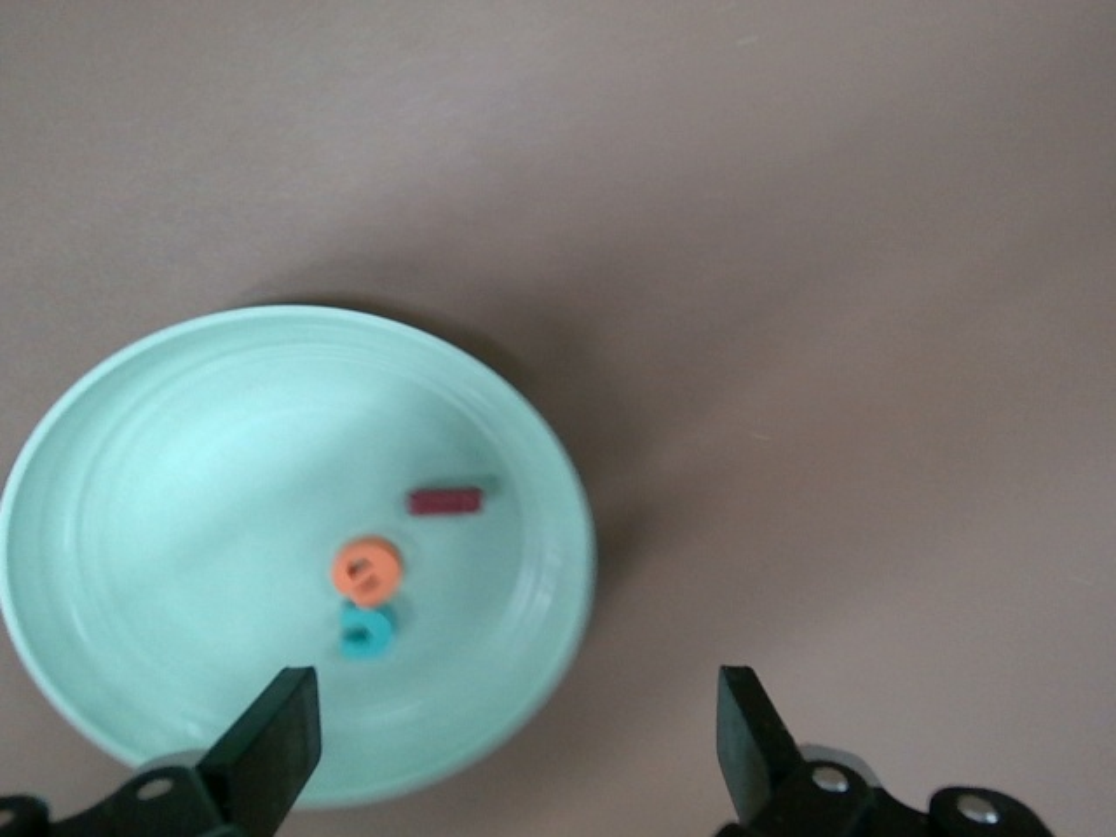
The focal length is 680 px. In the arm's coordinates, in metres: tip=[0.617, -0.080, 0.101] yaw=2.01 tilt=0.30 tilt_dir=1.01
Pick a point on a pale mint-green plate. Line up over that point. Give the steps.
Pale mint-green plate: at (183, 496)
Spot straight below the gripper: (493, 509)
Gap right in the picture ≈ -0.106 m
Gap up in the picture ≈ 0.015 m
Picture right, in the arm's axes = (cos(yaw), sin(yaw)) = (cos(2.01), sin(2.01)) = (-0.425, 0.905)
Picture up, in the arm's axes = (-sin(yaw), cos(yaw)) = (-0.905, -0.425)
Move = gap right × picture right + gap up × picture up = -0.106 × (-0.425, 0.905) + 0.015 × (-0.905, -0.425) = (0.031, -0.102) m
Goal = tip + move = (0.617, -0.080) + (0.031, -0.102) = (0.648, -0.182) m
Distance to move = √(0.031² + (-0.102)²) = 0.107 m
Lined up before moving (within 0.02 m)? 0.107 ≥ 0.02, so no
